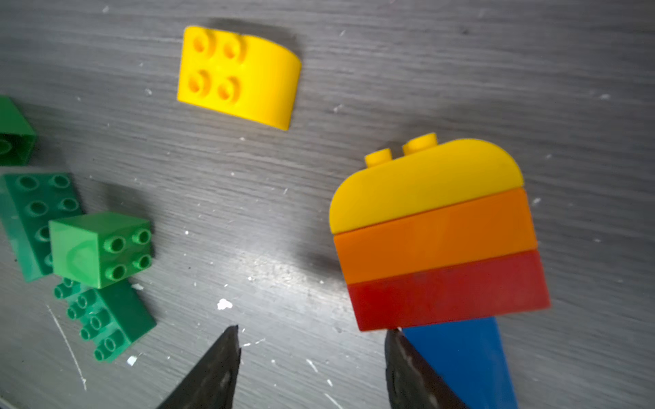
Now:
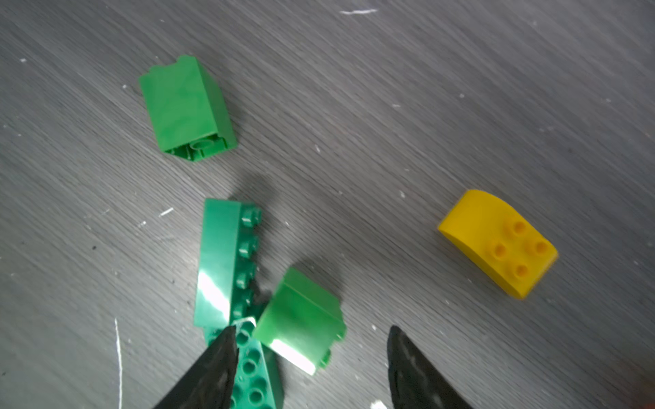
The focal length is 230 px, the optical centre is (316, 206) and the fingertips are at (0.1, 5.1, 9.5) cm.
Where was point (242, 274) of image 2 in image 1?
[38, 229]
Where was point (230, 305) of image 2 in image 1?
[37, 257]
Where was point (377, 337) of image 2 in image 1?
[193, 240]
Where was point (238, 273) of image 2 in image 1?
[33, 230]
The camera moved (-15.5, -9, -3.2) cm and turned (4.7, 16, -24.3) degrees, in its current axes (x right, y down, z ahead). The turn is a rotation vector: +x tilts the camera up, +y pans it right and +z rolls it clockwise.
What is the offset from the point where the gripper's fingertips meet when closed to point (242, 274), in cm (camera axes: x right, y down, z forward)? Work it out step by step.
Same point in image 1: (38, 229)
Lens distortion: small
Corrected for the turn = (38, 229) rotated by (-4.7, -16, 24.3) degrees = (-178, 66)
Disparity in x = -178 - 242 = -420 px
Pixels from centre = -178 - 316 = -494 px
Depth = (focal length * move right - pixels from centre * move ahead) / disparity = (230 * (-15.5) - (-494) * (-3.2)) / (-420) = (-3565 - 1580.8) / (-420) = -5145.8 / (-420) = 12.3 cm
Right of the camera ~ -3.9 cm
Down from the camera ~ 3.4 cm
Offset = (right, down, depth) - fingertips = (-3.9, 3.4, 12.3) - (0.1, 5.1, 9.5) = (-4.0, -1.7, 2.8) cm
Between the fingers? no
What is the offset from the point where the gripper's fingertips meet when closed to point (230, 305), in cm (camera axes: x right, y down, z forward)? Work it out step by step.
Same point in image 1: (37, 257)
Lens distortion: small
Corrected for the turn = (37, 257) rotated by (-4.7, -16, 24.3) degrees = (-211, 102)
Disparity in x = -211 - 230 = -441 px
Pixels from centre = -211 - 316 = -527 px
Depth = (focal length * move right - pixels from centre * move ahead) / disparity = (230 * (-15.5) - (-527) * (-3.2)) / (-441) = (-3565 - 1686.4) / (-441) = -5251.4 / (-441) = 11.9 cm
Right of the camera ~ -4.4 cm
Down from the camera ~ 4.8 cm
Offset = (right, down, depth) - fingertips = (-4.4, 4.8, 11.9) - (0.1, 5.1, 9.5) = (-4.5, -0.3, 2.4) cm
Between the fingers? no
